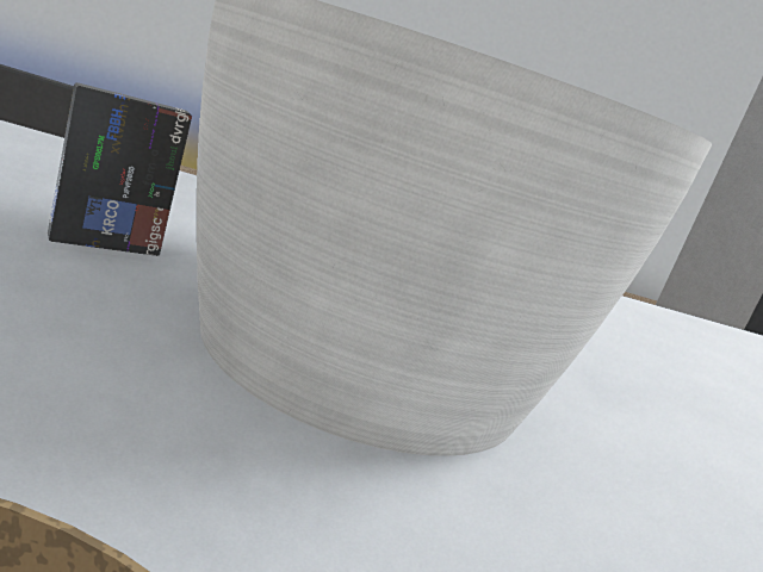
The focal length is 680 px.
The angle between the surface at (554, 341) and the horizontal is 78°.
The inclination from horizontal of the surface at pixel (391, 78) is 87°.
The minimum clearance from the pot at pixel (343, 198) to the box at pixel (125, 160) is 3 centimeters.
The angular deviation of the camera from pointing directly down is 73°.
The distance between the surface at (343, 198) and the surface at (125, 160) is 15 centimeters.
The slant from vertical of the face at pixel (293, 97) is 6°.
